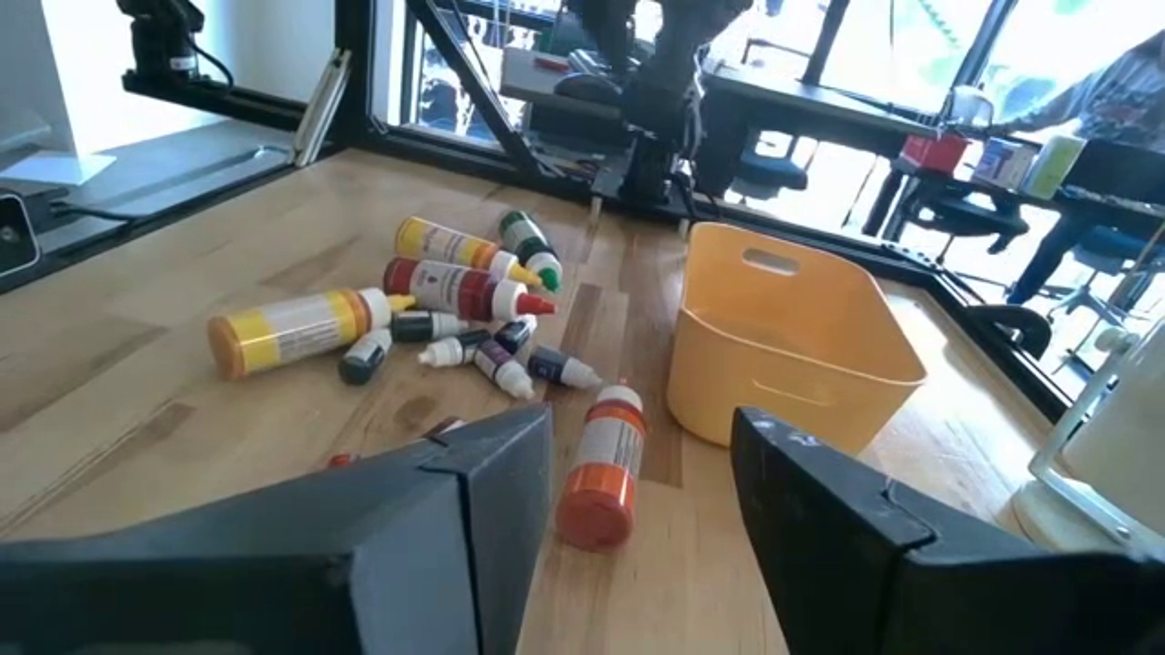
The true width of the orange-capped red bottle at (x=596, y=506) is 3.0 centimetres.
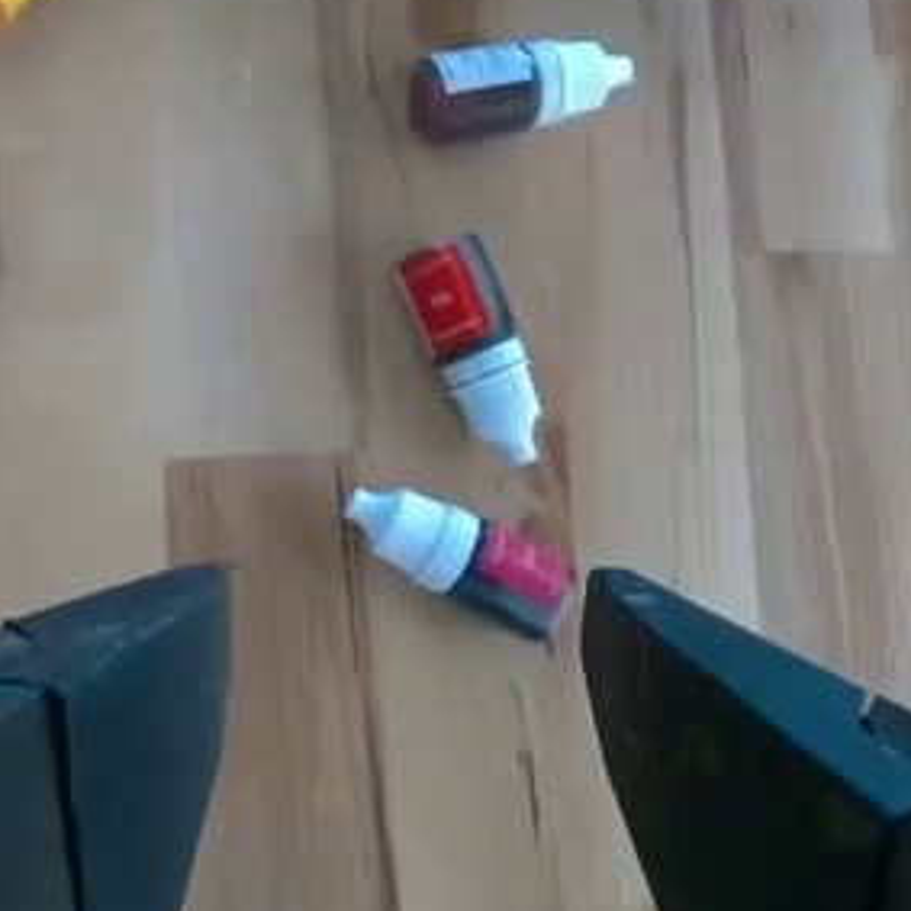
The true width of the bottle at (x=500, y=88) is 1.7 centimetres.
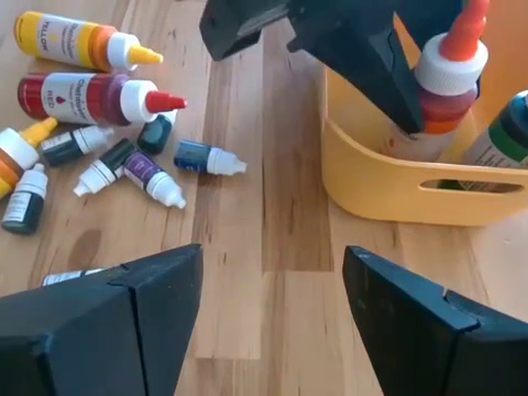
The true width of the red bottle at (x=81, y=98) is 3.2 centimetres.
